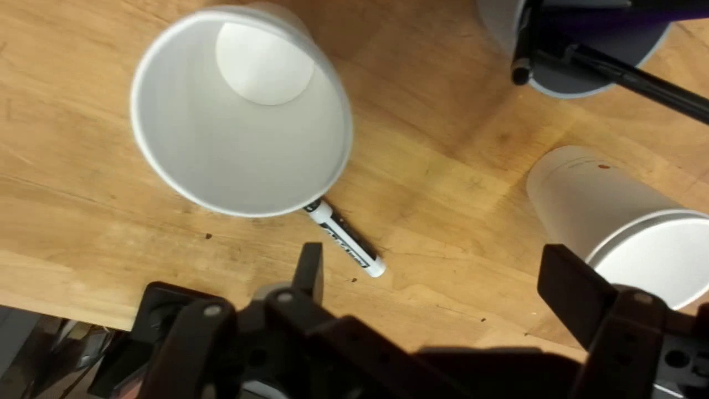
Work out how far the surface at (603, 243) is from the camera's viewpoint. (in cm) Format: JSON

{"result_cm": 24.4}

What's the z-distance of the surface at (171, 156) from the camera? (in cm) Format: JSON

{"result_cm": 17.7}

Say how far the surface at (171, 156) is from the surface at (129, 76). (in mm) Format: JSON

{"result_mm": 122}

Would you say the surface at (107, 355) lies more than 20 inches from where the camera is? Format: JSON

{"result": true}

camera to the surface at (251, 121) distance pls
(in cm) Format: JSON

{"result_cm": 24.9}

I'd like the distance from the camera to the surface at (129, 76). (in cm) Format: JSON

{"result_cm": 26.1}

